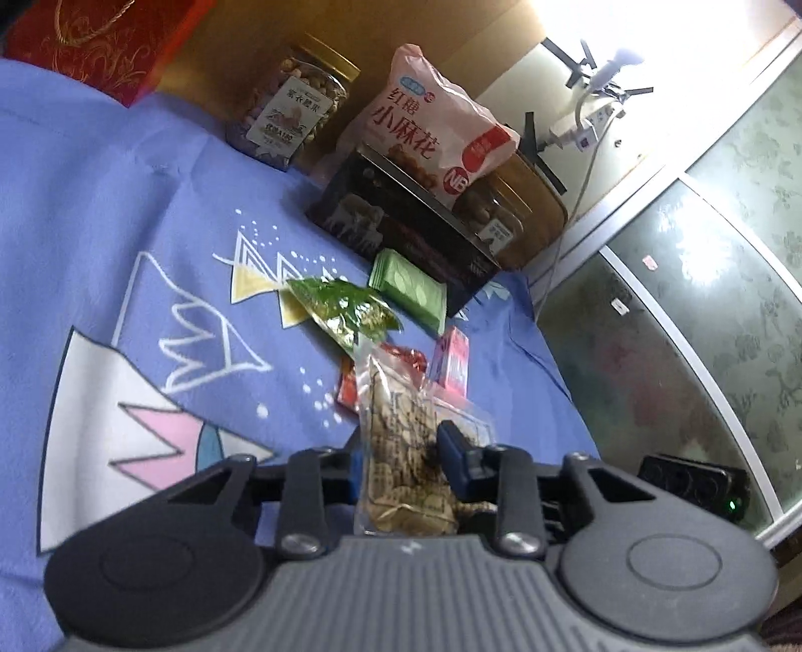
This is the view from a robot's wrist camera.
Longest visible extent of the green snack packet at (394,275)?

8.6 centimeters

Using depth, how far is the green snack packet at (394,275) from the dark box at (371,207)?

7.3 centimeters

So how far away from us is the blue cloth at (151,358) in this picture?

13.2 centimeters

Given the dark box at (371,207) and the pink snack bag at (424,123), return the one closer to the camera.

The dark box

